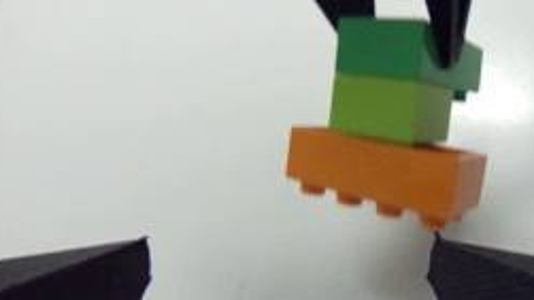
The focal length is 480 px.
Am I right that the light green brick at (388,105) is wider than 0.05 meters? no
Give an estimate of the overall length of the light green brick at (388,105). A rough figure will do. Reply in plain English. About 0.04 meters, I think.
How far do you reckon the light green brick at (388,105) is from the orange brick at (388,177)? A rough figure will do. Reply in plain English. Approximately 0.02 meters.
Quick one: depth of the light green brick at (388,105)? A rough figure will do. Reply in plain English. 0.15 meters, roughly.
